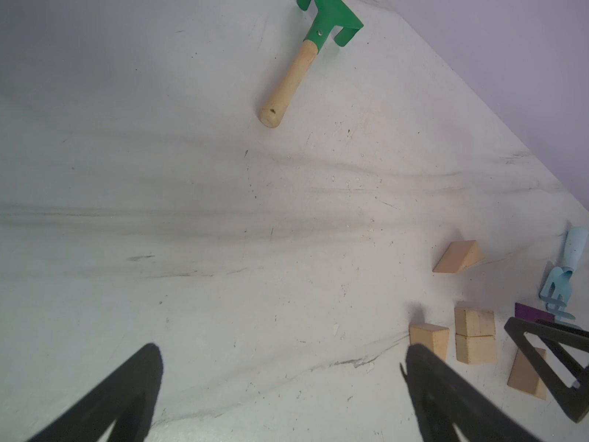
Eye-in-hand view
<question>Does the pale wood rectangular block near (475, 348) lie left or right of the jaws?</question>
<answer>From the hand's current position, the pale wood rectangular block near (475, 348) is to the right.</answer>
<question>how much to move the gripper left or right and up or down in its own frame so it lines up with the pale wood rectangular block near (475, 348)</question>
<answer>The sideways and vertical offset from the gripper's axis to the pale wood rectangular block near (475, 348) is 22.8cm to the right and 17.9cm down.</answer>
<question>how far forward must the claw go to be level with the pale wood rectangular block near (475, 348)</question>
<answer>Only counting the approach direction, the pale wood rectangular block near (475, 348) is forward of the fingertip plane by 13.7cm.</answer>
